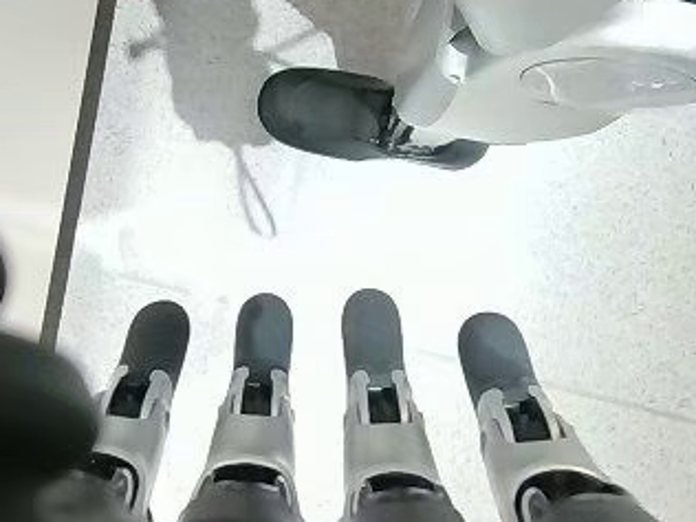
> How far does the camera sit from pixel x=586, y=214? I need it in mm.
Somewhere near 545 millimetres.
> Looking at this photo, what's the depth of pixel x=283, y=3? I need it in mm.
Looks like 534 millimetres.
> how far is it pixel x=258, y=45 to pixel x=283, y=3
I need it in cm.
I'd say 3.6 centimetres.
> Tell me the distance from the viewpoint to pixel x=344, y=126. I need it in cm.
About 50.8 centimetres from the camera.
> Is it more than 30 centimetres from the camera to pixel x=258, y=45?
yes
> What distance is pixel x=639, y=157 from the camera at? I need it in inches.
21.2 inches or so.
